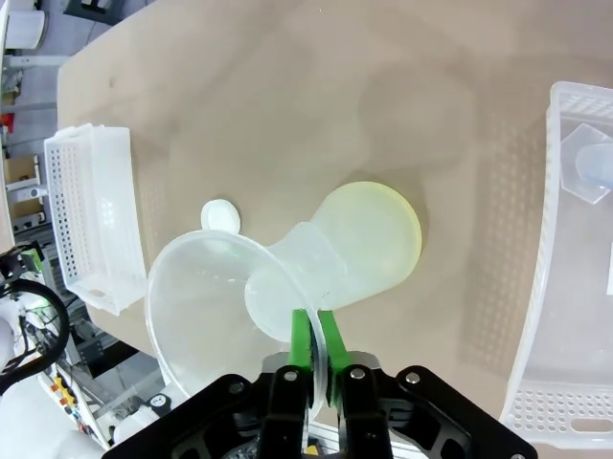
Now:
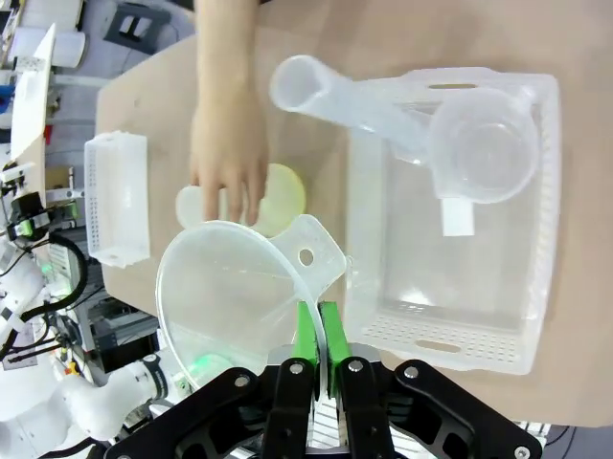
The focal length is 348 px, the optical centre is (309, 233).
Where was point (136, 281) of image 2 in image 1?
[131, 319]
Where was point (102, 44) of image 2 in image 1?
[64, 19]
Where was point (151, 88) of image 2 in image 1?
[133, 58]
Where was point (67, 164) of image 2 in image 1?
[31, 153]
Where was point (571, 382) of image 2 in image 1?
out of view
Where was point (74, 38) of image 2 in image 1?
[31, 17]
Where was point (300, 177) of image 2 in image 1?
[409, 201]
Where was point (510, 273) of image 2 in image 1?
out of view
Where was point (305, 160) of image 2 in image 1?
[418, 175]
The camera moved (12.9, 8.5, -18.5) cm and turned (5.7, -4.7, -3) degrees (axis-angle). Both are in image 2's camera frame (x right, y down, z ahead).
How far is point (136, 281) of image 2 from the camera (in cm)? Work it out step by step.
Match in image 1: (131, 319)
Lens distortion: too large to triangulate
Depth: about 77.7 cm
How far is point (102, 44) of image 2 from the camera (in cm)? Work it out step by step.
Match in image 1: (64, 19)
Lens distortion: too large to triangulate
Depth: about 237.8 cm
